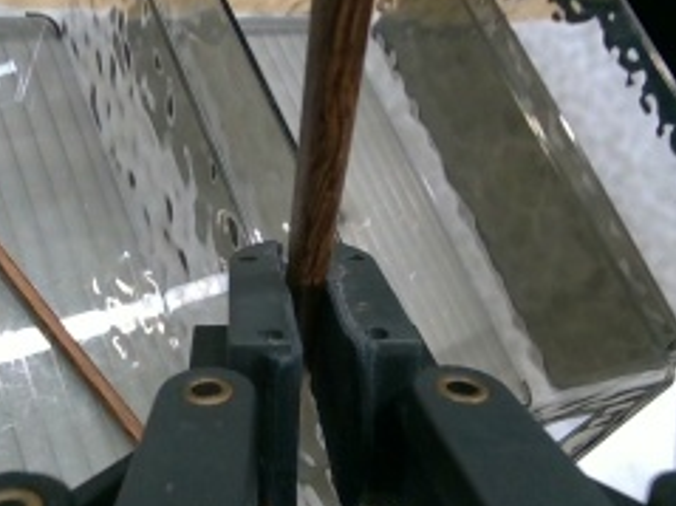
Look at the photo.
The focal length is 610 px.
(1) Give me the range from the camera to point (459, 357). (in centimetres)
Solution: 33.0 cm
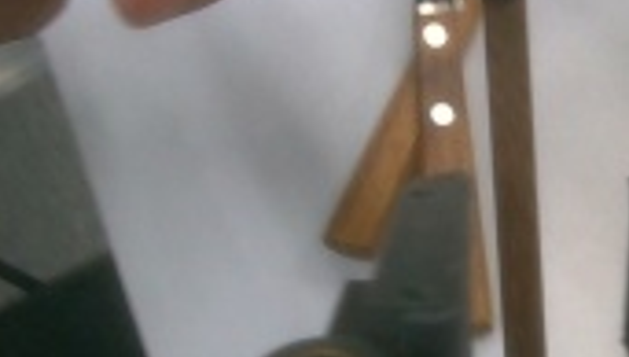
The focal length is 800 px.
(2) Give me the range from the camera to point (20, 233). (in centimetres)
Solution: 118.6 cm
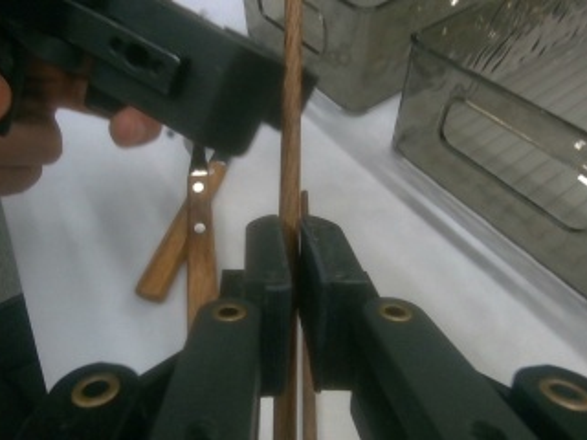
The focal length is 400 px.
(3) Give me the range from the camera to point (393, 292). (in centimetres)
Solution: 21.0 cm
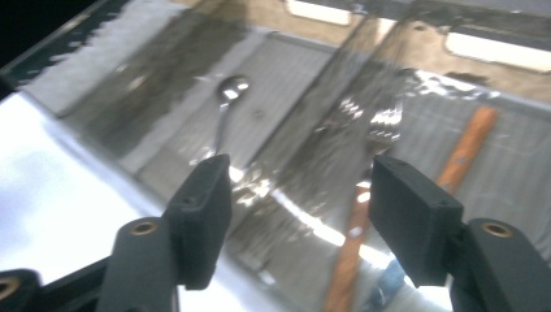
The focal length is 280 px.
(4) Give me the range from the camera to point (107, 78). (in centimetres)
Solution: 40.9 cm
